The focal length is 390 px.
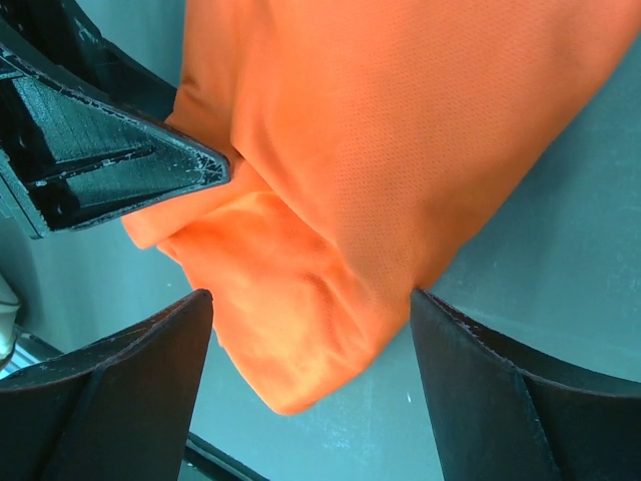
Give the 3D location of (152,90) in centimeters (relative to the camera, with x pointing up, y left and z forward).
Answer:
(8.6, 9.4, 21.9)

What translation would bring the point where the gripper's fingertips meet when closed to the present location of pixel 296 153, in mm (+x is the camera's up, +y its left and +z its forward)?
(58, 6, 18)

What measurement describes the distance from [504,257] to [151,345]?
0.144 m

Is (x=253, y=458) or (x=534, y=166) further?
(x=253, y=458)

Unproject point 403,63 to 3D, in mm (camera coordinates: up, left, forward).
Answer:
(64, -29, 138)

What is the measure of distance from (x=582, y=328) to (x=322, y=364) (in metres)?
0.114

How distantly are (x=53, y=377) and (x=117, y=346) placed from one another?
0.020m

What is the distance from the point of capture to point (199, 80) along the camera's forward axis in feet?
0.630

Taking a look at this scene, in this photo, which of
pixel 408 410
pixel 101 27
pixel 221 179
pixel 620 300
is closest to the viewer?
pixel 620 300

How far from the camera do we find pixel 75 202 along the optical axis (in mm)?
173

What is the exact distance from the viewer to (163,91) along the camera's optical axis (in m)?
0.221

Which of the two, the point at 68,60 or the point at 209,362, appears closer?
the point at 68,60

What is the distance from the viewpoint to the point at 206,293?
0.140m

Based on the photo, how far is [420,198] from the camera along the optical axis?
0.137m

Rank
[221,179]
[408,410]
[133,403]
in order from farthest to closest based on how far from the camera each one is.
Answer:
[408,410] → [221,179] → [133,403]

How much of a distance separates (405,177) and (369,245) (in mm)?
28

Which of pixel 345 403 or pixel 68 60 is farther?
pixel 345 403

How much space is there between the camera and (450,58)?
0.128m

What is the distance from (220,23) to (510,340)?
0.176 m

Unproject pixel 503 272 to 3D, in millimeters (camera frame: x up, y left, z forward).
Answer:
(-12, -80, 172)

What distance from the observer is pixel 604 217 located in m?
0.147

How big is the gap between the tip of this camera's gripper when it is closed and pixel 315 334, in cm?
4.2

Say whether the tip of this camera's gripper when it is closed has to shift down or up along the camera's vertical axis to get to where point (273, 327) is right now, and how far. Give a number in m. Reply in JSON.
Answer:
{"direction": "down", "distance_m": 0.023}

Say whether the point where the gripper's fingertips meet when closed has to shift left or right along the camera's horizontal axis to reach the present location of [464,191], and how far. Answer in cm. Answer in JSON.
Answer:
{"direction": "right", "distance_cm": 5.3}

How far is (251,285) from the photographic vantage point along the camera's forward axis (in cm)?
20.5

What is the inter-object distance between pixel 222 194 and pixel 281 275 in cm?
5.1

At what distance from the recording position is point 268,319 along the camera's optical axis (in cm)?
20.6
